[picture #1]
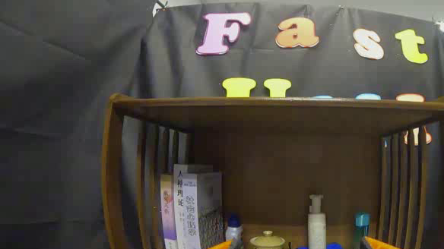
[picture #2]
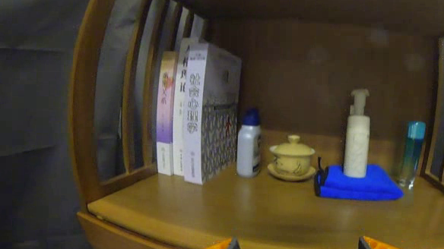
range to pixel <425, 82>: 39 cm
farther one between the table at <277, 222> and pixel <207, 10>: pixel <207, 10>
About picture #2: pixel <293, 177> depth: 40 cm
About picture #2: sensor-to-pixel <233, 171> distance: 47 cm
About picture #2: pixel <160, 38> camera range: 40 cm
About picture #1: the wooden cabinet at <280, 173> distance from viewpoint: 63 cm
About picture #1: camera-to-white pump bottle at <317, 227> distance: 50 cm
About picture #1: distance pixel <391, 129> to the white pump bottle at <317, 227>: 31 cm
